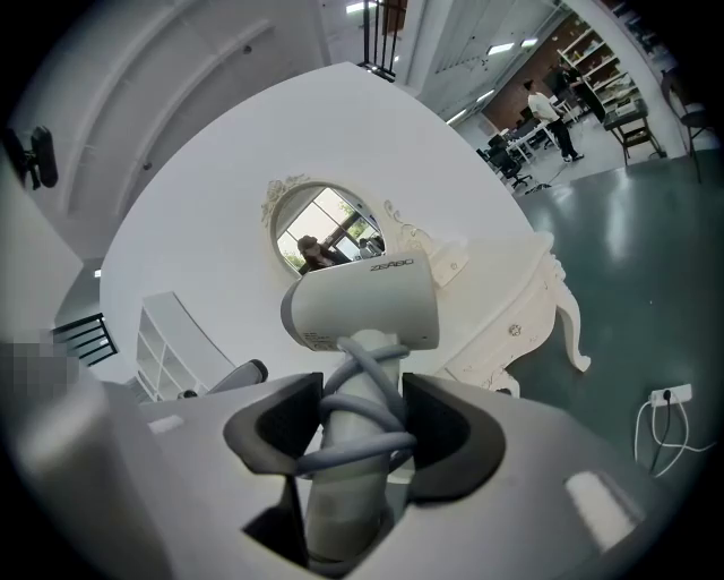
The spot at x=501, y=364 has a depth from the camera of 0.385 m.
From the viewpoint of this photo, the spot at x=215, y=332 is 0.850 m away.
The spot at x=430, y=331 appears at a camera distance of 0.095 m.
